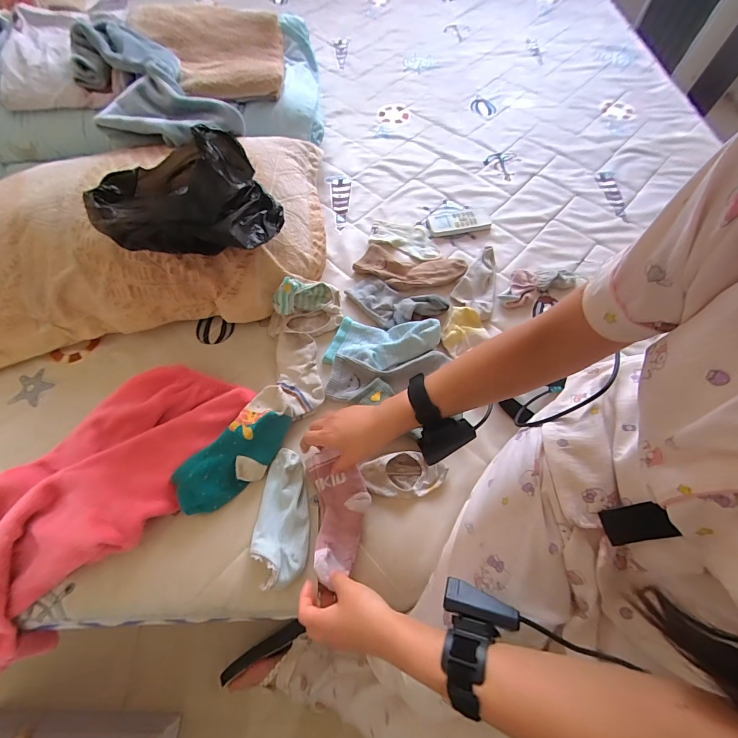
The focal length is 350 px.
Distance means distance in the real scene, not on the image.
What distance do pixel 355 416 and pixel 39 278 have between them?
549mm

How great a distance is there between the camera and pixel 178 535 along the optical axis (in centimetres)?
47.2

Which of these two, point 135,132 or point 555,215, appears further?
point 555,215

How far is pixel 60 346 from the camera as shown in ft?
1.980

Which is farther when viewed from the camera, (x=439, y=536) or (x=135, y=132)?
(x=135, y=132)

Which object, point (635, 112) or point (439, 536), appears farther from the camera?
point (635, 112)

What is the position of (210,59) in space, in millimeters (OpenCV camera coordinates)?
(-358, -702, 794)

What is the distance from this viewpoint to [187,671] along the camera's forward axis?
0.781 m

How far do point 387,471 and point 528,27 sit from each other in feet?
5.151

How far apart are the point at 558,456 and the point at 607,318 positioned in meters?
0.187

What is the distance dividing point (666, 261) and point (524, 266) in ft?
1.588

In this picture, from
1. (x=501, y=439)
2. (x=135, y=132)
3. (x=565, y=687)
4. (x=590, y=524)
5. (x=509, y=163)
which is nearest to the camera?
(x=565, y=687)

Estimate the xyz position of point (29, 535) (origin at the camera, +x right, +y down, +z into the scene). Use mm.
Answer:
(-419, 205, 431)

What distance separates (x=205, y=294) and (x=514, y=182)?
72.3 centimetres

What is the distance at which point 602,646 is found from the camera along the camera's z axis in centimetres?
36.5

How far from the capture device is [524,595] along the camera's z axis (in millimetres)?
365

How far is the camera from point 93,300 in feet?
1.867

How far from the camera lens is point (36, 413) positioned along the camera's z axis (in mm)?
562

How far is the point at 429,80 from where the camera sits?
1.046 metres

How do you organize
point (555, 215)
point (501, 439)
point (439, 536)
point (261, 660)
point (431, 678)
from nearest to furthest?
point (431, 678) < point (439, 536) < point (501, 439) < point (261, 660) < point (555, 215)

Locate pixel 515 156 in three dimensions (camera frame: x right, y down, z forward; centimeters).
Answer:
(35.9, -52.0, 85.9)

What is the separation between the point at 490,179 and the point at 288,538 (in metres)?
0.856

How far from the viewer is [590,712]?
245 mm
